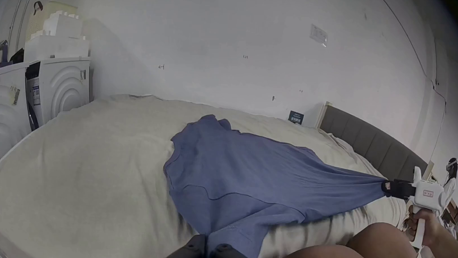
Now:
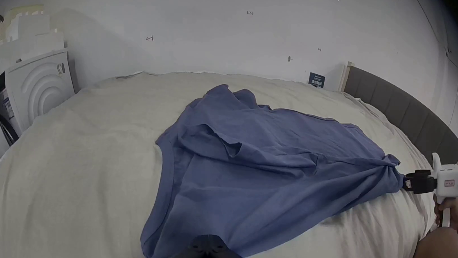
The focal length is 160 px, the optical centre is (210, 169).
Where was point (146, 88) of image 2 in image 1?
[156, 110]
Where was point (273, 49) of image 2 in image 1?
[260, 89]
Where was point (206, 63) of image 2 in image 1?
[204, 96]
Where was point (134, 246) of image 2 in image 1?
[159, 188]
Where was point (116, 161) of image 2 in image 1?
[144, 152]
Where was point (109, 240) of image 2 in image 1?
[144, 185]
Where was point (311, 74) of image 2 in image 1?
[291, 112]
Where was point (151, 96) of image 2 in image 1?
[161, 117]
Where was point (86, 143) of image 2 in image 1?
[120, 139]
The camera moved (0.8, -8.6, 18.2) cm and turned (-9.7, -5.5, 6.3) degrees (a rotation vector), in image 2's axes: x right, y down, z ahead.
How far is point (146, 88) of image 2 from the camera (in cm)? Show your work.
Same point in image 1: (156, 110)
Lens distortion: too large to triangulate
Depth by eye ≈ 54.0 cm
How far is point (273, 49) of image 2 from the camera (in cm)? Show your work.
Same point in image 1: (260, 89)
Lens distortion: too large to triangulate
Depth by eye ≈ 85.2 cm
